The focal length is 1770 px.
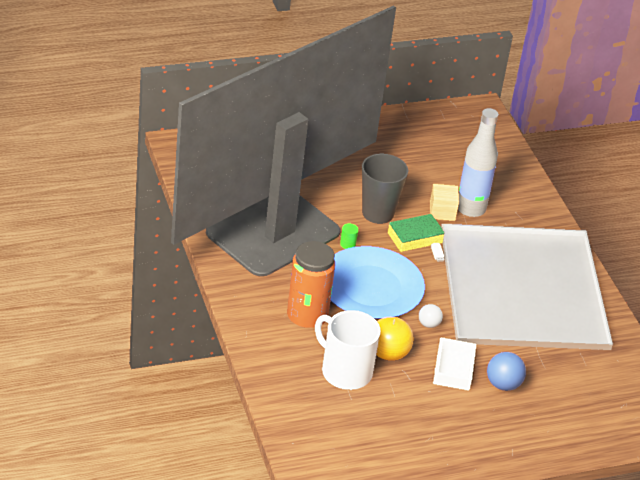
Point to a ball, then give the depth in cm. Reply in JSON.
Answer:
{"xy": [506, 371], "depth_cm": 305.5}

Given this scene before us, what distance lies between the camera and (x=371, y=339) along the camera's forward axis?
3.077 metres

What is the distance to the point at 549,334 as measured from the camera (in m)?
3.215

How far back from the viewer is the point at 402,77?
3658 millimetres

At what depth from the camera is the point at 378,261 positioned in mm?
3311

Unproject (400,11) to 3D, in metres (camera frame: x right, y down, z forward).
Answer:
(0.236, -0.671, 5.187)

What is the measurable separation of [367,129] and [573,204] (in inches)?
52.92

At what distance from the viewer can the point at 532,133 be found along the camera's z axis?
15.760 ft

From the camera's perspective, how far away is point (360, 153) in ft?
11.693

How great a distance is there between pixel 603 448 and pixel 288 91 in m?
0.829

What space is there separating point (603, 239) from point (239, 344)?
163.5cm

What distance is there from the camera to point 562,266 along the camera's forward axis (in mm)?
3360

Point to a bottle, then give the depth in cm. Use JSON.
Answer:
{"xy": [479, 168], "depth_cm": 337.0}

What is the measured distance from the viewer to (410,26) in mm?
5134

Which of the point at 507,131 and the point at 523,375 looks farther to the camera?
the point at 507,131

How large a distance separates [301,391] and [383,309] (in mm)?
256

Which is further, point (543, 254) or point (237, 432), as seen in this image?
point (237, 432)

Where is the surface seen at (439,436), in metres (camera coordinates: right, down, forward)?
(0.203, 0.334, 3.003)
